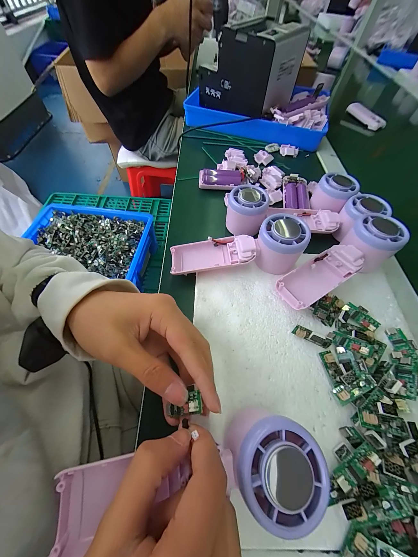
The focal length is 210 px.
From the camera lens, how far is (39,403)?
0.827ft

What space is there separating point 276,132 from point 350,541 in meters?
0.582

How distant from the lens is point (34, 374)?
25.3 centimetres

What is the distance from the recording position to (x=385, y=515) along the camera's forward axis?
145mm

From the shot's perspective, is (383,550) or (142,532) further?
(383,550)

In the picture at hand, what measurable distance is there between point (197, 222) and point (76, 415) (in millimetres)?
360

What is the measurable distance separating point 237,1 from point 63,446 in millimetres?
1469

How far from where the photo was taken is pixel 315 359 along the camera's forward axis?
0.212 meters

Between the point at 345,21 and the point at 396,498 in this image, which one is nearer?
the point at 396,498

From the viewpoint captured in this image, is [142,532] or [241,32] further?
[241,32]

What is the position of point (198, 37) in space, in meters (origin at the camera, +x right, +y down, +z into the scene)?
(-0.029, -0.683, 0.580)

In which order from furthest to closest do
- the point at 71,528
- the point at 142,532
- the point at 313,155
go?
the point at 313,155
the point at 71,528
the point at 142,532

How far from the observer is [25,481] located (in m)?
0.184

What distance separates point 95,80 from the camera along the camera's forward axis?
583 millimetres

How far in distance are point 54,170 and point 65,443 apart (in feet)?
6.536

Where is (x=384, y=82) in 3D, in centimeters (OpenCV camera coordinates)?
(72.8, -81.3, 85.0)

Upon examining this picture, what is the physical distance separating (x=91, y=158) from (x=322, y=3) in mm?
1786

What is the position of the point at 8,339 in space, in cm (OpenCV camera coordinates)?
(-24.2, 7.4, 24.8)

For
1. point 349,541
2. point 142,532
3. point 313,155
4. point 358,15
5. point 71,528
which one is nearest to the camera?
point 142,532

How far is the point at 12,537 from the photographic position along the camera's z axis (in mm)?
158

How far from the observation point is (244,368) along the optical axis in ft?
0.679

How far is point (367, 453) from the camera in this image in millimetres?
163

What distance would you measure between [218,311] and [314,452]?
5.59 inches
